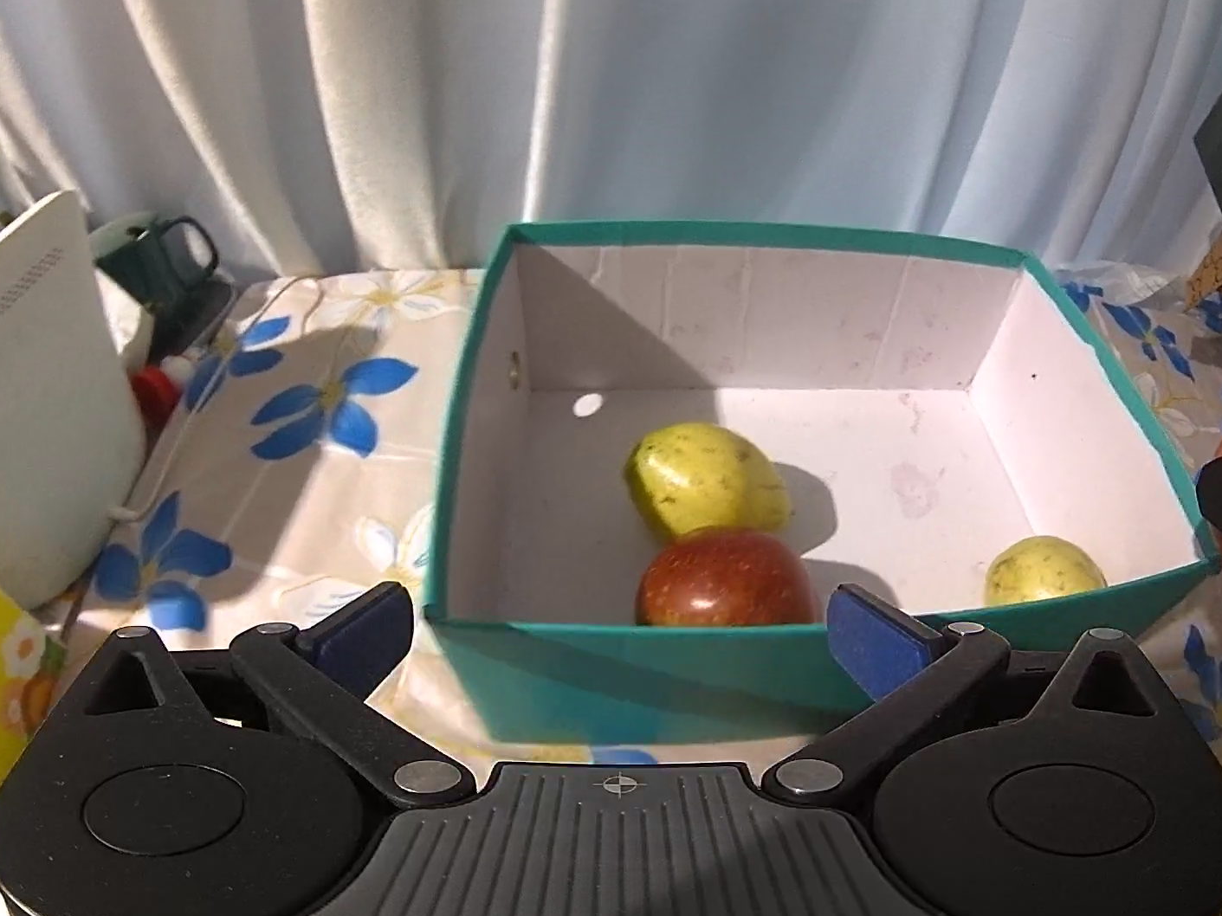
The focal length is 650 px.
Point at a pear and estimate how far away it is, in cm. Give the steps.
Location: (690, 475)
Edges: (628, 485), (777, 472)
Apparent span = √((777 − 628)² + (485 − 472)²) = 150 px
Real span ≈ 6.4 cm
Distance from the camera = focal length × real span / apparent span = 650 × 6.4 / 150 = 27.7 cm
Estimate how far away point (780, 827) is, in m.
0.053
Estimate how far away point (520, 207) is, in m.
0.425
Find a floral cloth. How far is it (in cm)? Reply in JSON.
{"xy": [295, 495], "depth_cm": 31.5}
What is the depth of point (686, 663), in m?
0.167
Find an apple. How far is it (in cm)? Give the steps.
Location: (719, 577)
Edges: (642, 577), (808, 577)
Apparent span = 808 − 642 = 166 px
Real span ≈ 5.8 cm
Distance from the camera = focal length × real span / apparent span = 650 × 5.8 / 166 = 22.7 cm
